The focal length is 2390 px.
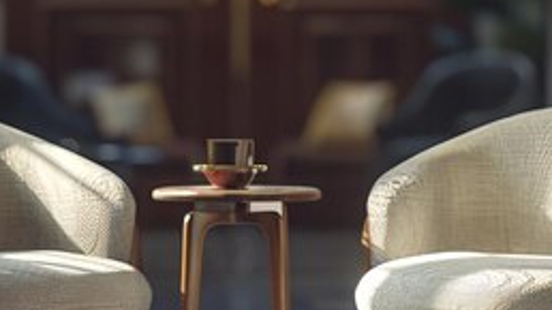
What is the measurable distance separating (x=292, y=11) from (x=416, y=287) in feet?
24.7

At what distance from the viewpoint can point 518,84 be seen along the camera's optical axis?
10.7 meters

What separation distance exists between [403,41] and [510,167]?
6938mm

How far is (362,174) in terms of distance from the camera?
11501 mm

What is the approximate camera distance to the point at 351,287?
858 cm

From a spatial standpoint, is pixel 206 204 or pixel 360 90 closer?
pixel 206 204

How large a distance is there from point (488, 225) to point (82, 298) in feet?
3.12

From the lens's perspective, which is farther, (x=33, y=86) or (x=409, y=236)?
(x=33, y=86)

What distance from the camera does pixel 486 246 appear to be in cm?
488

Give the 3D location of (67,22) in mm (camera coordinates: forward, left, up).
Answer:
(11829, 1034, 658)

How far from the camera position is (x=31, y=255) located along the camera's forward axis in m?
4.64

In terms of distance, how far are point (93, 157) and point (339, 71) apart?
5.79 feet

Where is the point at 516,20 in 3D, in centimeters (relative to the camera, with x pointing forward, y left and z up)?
(1120, -113, 63)

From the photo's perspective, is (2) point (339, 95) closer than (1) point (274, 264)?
No

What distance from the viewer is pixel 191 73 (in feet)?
39.1

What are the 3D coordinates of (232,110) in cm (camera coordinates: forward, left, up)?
(1188, 22, 22)

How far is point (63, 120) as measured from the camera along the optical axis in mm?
10546

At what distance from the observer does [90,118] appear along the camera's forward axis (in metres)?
11.4

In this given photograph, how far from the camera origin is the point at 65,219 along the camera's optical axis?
4.79m

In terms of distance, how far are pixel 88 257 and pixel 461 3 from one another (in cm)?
678

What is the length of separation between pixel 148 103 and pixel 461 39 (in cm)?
156
